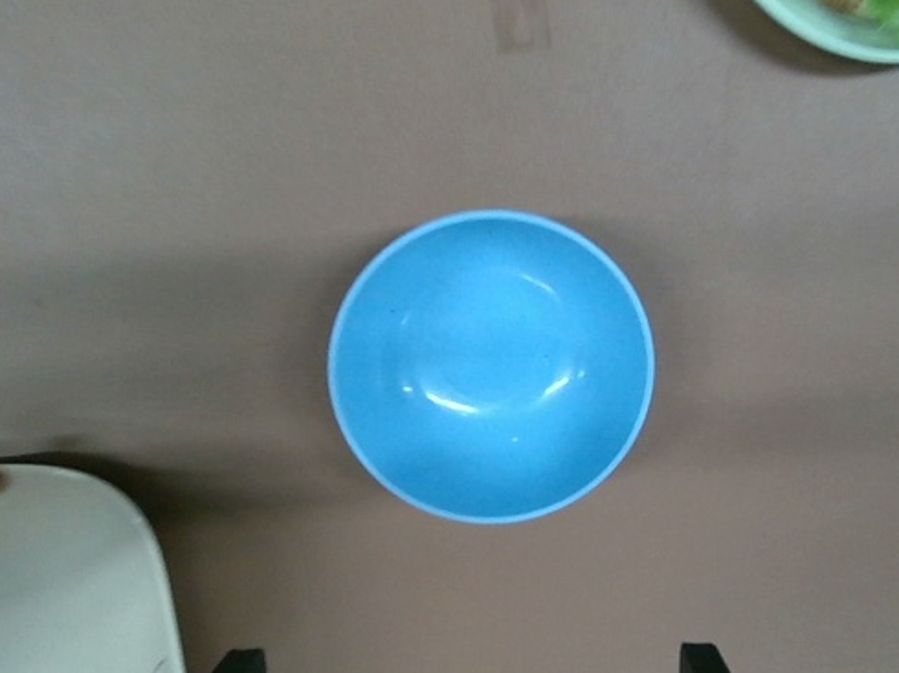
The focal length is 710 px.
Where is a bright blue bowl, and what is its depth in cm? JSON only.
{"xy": [490, 365], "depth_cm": 33.4}
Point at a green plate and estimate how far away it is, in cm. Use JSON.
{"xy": [791, 10], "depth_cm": 29.0}
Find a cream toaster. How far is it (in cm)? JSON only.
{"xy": [39, 626], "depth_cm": 26.7}
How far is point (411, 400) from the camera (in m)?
0.327
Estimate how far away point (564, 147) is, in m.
0.323
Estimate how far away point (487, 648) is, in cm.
39.8
